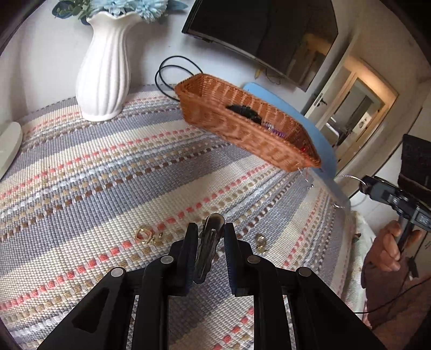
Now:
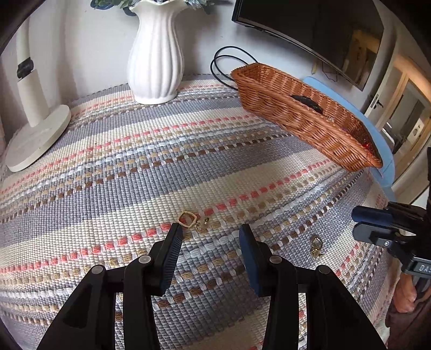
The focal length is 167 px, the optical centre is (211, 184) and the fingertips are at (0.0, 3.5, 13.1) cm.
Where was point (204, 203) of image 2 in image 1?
[156, 219]
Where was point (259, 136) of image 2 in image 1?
[200, 148]
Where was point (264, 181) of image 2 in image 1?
[206, 192]
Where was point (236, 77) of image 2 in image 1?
[180, 92]
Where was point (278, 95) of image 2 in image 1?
[219, 110]
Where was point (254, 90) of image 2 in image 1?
[196, 104]
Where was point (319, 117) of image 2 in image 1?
[257, 128]
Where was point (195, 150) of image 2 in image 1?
[142, 169]
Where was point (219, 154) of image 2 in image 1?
[164, 171]
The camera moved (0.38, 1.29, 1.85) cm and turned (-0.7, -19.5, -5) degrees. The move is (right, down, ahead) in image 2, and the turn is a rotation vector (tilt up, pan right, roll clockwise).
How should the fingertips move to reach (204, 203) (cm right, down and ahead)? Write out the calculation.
Same point in image 1: (156, 219)
Lens distortion: too large to triangulate
Depth by eye ≈ 14.9 cm
Right of the camera = (x - centre x) * depth / focal length = (204 - 211) * 14.9 / 167 = -0.6 cm
Down from the camera = (y - centre y) * depth / focal length = (203 - 184) * 14.9 / 167 = 1.7 cm
Offset = (right, down, depth) - fingertips = (-0.6, 1.7, 14.9) - (0.0, 3.5, 13.1) = (-0.6, -1.8, 1.8) cm
Between the fingers? no
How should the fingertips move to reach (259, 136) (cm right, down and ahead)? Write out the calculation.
Same point in image 1: (200, 148)
Lens distortion: too large to triangulate
Depth by eye ≈ 22.4 cm
Right of the camera ≈ 6.8 cm
Down from the camera ≈ -6.9 cm
Offset = (right, down, depth) - fingertips = (6.8, -6.9, 22.4) - (0.0, 3.5, 13.1) = (6.8, -10.4, 9.3) cm
Between the fingers? no
